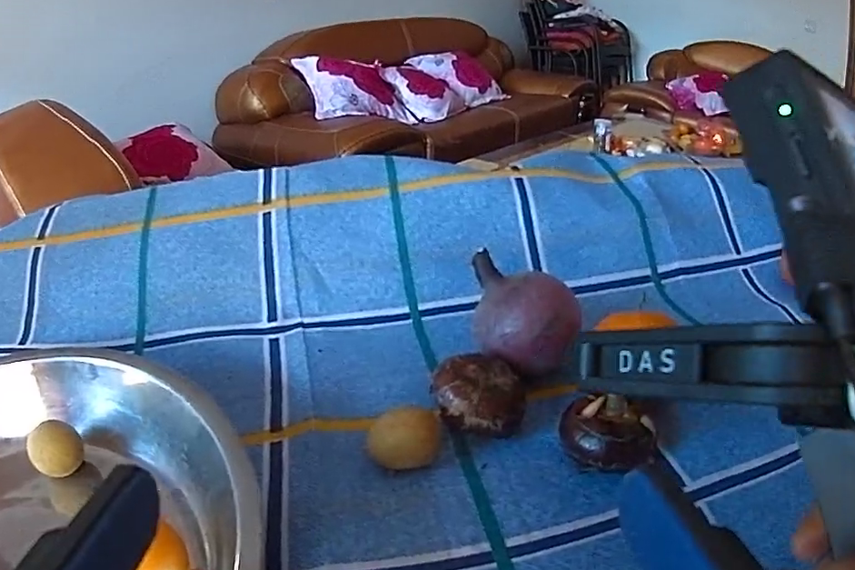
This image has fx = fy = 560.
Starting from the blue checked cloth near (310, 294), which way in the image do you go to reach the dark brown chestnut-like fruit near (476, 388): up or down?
down

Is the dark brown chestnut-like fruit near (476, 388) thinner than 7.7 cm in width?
yes

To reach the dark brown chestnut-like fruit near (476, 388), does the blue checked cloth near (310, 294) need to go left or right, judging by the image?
right

